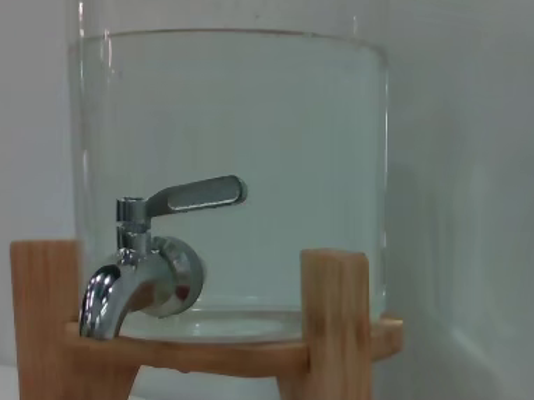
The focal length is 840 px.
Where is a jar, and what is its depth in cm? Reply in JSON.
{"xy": [229, 63], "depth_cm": 35.7}
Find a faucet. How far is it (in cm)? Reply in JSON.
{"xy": [151, 276], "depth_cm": 34.1}
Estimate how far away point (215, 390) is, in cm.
66.3
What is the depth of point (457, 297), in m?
0.51
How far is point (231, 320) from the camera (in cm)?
37.2
